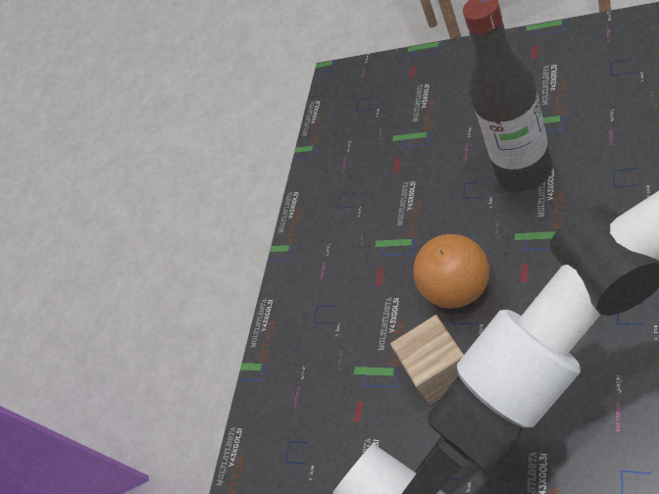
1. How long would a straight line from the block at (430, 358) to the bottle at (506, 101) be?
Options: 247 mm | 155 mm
247 mm
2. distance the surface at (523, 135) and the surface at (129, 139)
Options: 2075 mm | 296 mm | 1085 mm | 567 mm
2075 mm
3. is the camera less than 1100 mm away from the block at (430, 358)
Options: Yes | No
Yes
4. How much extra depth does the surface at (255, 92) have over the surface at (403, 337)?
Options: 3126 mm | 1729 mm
1729 mm
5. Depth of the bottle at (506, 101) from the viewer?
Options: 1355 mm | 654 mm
654 mm
